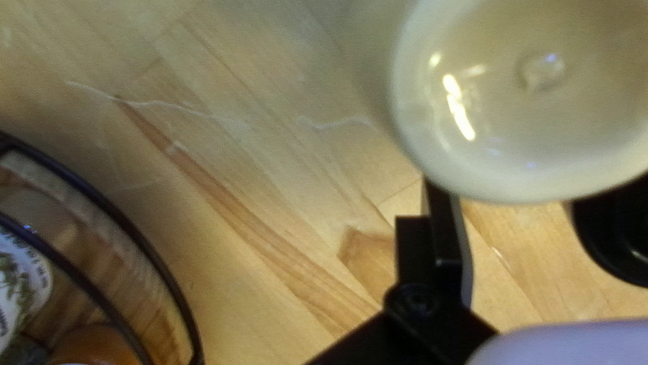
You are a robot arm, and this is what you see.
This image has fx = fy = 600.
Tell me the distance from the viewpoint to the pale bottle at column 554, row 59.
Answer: I'd say 7.7 centimetres.
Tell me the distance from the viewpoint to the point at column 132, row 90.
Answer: I'd say 23.4 centimetres.
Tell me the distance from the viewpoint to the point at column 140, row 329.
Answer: I'd say 25.4 centimetres.
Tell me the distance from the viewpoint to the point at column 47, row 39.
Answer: I'd say 22.9 centimetres.
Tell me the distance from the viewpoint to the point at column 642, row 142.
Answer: I'd say 7.9 centimetres.
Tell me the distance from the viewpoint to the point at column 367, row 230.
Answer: I'd say 25.0 centimetres.
